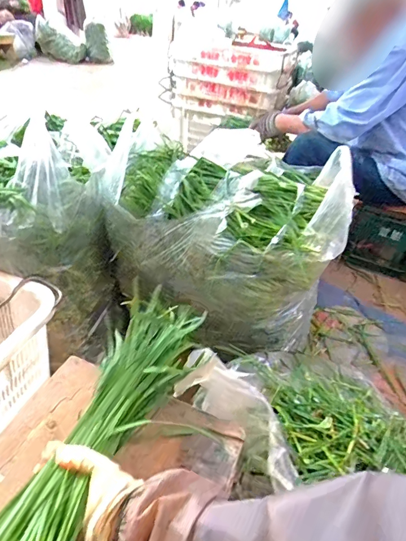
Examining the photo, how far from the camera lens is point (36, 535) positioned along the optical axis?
358 millimetres

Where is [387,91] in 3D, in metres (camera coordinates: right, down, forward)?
(0.559, -0.545, 1.160)

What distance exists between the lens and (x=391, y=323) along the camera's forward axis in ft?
4.494

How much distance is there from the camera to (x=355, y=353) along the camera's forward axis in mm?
1239

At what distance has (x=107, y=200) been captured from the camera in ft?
2.874

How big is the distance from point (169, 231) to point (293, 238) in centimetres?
27.8

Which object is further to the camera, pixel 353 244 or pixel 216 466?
pixel 353 244

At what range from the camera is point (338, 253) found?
83.0 centimetres

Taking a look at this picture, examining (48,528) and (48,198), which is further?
(48,198)

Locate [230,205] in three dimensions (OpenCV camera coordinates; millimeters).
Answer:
(64, -149, 876)

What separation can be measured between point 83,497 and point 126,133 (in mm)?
824

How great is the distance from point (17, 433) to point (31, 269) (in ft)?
1.271

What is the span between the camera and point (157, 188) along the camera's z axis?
0.902m

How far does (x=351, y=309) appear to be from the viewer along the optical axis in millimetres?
1407

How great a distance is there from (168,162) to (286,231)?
0.351 m

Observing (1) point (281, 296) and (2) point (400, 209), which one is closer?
(1) point (281, 296)

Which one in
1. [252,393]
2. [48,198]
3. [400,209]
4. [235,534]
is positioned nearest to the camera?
[235,534]

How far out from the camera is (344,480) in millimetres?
297

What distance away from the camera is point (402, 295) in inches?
60.61

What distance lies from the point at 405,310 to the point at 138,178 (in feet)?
3.752

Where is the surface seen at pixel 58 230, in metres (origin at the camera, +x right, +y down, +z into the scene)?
(-0.300, -0.083, 0.797)

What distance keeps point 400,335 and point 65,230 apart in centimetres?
115.4

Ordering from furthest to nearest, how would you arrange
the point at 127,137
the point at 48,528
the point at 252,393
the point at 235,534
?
1. the point at 127,137
2. the point at 252,393
3. the point at 48,528
4. the point at 235,534
